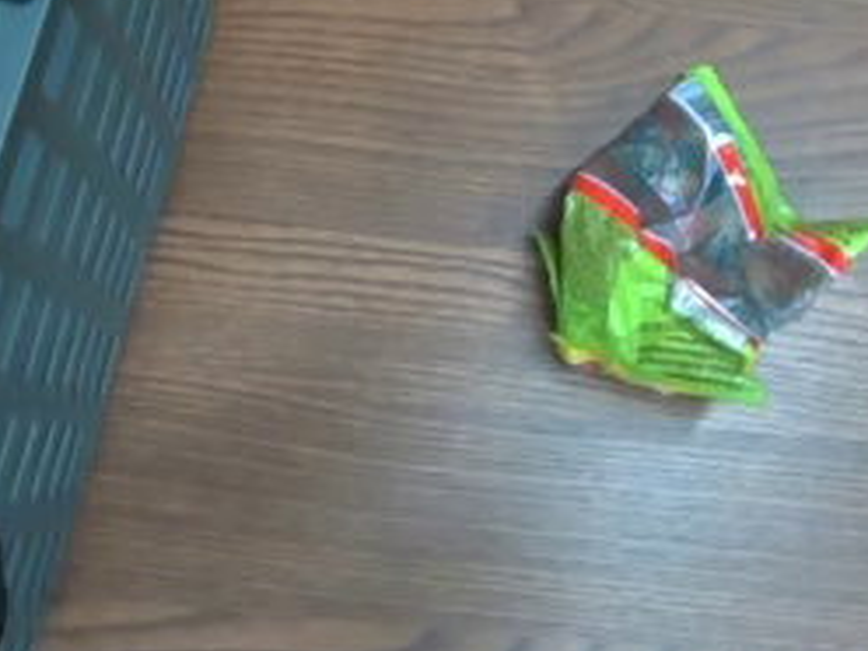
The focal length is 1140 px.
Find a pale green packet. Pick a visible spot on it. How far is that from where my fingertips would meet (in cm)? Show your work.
Where the fingertips would meet: at (574, 559), depth ~ 9.5 cm
Pale green packet: at (691, 264), depth ~ 48.2 cm
Forward = object depth - fingertip depth = 48.2 - 9.5 = 38.7 cm
Right of the fingertips ~ 4.5 cm
Down from the fingertips ~ 1.1 cm
Straight-line distance = sqrt(forward**2 + right**2 + down**2) = sqrt(38.7**2 + 4.5**2 + 1.1**2) = 39.0 cm
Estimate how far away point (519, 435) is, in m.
0.50
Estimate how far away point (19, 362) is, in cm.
33.2
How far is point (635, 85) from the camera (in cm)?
54.8
